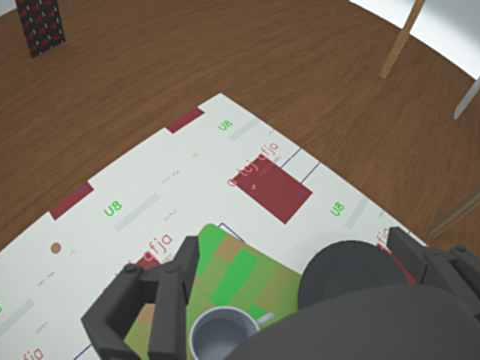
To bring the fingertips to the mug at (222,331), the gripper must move 0.058 m left, 0.277 m down and 0.214 m forward.
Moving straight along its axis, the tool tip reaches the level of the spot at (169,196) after 0.395 m.
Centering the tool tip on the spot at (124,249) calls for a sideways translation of 0.228 m left.
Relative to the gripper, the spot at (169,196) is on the left.
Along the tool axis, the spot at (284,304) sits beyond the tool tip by 0.261 m.
